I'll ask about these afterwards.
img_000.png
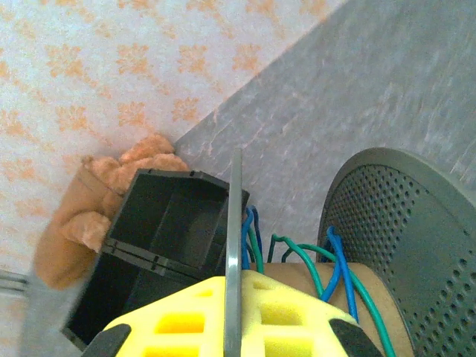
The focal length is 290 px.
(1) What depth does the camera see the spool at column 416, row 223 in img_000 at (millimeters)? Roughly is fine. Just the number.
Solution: 112
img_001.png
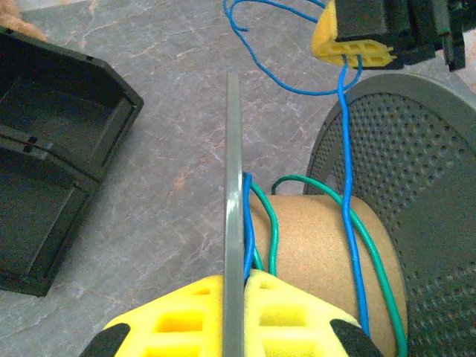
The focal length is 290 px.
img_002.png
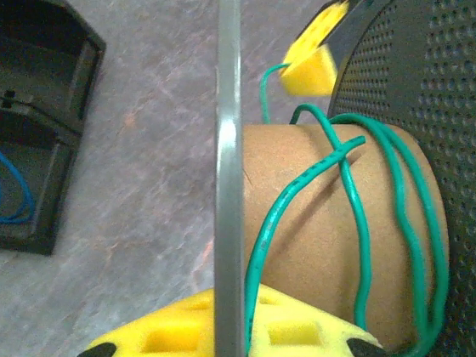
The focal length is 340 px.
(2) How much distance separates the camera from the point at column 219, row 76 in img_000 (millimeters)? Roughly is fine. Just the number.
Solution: 517
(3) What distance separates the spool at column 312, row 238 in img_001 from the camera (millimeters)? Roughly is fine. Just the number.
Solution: 131
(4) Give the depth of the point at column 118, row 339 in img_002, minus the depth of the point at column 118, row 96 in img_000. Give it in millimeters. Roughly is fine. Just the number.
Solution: -419
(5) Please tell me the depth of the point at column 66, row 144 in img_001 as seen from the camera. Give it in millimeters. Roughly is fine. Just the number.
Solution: 358
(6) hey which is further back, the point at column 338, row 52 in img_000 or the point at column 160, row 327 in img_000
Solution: point at column 338, row 52 in img_000
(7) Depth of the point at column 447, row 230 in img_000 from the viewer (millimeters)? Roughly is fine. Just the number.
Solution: 98
